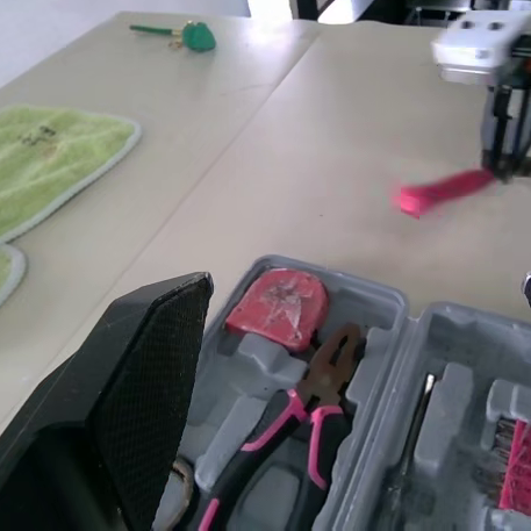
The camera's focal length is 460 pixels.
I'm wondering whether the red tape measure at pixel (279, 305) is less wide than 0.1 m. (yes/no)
Yes.

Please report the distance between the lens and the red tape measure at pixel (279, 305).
0.309 m.

